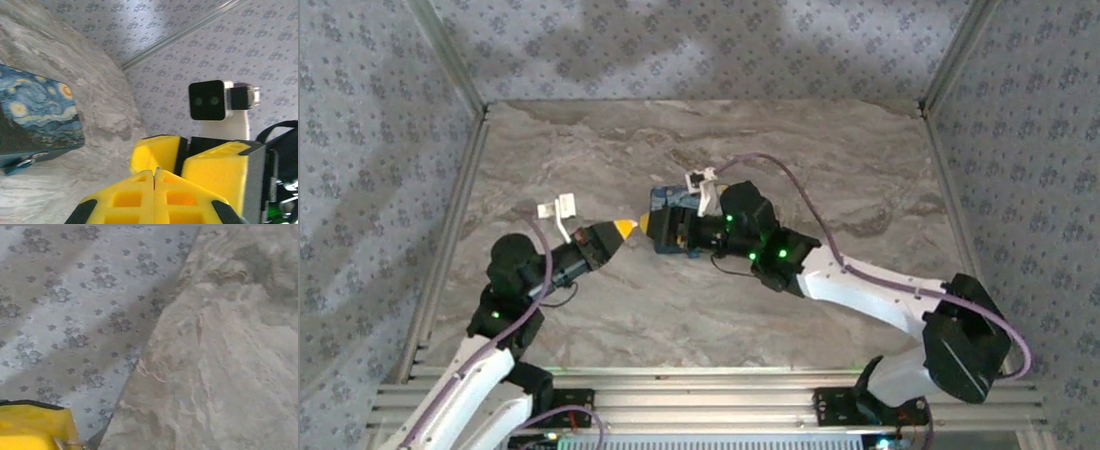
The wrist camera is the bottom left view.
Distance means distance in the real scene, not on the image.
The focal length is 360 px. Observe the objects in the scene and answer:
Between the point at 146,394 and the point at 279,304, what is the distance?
0.781ft

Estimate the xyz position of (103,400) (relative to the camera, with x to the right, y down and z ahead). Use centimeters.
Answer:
(-8.4, 11.4, 65.5)

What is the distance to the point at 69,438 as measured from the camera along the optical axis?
10.3 centimetres

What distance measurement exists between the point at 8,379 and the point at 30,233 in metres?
0.23

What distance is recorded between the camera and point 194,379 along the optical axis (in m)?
0.48

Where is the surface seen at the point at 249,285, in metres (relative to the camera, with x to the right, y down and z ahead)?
(0.125, -0.066, 0.464)

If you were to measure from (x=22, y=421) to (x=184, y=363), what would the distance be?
0.41m

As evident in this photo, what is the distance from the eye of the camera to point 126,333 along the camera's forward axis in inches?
25.72

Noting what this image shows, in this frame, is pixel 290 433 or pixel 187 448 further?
pixel 187 448

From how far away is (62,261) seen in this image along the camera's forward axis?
0.58 m

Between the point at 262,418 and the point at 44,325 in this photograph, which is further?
the point at 44,325

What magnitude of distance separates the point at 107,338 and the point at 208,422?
27.4 cm

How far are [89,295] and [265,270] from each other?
0.29m

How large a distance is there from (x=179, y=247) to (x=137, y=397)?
0.938 ft

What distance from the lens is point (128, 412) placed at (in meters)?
0.57

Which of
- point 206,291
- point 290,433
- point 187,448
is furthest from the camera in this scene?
point 206,291

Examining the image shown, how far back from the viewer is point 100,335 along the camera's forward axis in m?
0.63

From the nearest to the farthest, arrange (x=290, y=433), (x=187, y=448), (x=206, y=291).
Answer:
(x=290, y=433) → (x=187, y=448) → (x=206, y=291)

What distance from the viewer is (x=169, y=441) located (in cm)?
47.0

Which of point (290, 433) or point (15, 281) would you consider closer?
point (290, 433)

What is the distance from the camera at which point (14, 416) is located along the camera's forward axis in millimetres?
115

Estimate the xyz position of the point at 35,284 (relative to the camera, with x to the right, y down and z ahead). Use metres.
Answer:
(-0.182, -0.086, 0.563)

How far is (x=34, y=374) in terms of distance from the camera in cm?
58.7
